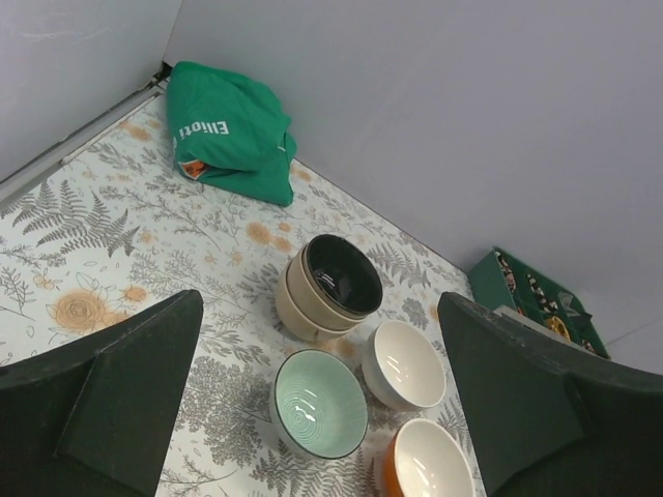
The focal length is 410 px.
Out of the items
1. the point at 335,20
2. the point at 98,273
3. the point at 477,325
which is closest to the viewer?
the point at 477,325

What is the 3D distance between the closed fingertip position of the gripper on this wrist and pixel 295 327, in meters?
0.34

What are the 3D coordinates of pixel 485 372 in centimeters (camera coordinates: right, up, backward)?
(4.4, -3.2, -10.9)

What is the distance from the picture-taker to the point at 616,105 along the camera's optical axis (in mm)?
649

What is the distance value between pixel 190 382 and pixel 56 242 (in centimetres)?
20.0

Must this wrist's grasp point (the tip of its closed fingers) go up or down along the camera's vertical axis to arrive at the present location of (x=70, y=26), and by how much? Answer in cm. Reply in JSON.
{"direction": "up", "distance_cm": 25.3}

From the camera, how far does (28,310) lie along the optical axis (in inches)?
14.29

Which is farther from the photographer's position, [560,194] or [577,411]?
[560,194]

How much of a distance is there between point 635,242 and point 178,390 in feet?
3.15

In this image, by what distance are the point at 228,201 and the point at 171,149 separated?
0.12m

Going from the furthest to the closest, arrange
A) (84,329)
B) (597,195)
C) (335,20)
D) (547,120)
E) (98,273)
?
(597,195) → (547,120) → (335,20) → (98,273) → (84,329)

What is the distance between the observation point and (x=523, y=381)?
0.09 meters

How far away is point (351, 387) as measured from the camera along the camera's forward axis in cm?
45.0

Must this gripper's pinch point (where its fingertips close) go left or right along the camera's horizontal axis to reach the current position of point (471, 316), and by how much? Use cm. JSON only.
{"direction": "right", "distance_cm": 4.5}

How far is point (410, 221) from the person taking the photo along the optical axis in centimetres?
85.7

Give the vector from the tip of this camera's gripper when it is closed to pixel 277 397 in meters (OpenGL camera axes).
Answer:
(-0.047, -0.133, -0.274)

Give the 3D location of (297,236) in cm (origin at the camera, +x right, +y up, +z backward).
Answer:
(-4.0, 2.5, -64.2)

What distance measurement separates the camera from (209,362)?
43.1 cm

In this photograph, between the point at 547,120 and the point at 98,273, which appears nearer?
the point at 98,273

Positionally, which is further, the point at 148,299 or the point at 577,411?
the point at 148,299

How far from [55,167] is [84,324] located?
210mm

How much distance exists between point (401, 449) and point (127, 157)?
0.52 m

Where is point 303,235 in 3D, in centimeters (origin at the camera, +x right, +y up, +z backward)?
(-3.2, 2.7, -65.1)

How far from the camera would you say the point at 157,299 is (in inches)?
17.37

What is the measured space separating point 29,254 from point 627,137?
0.87 meters

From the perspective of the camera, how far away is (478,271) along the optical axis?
0.87m

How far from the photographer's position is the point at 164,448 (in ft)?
0.39
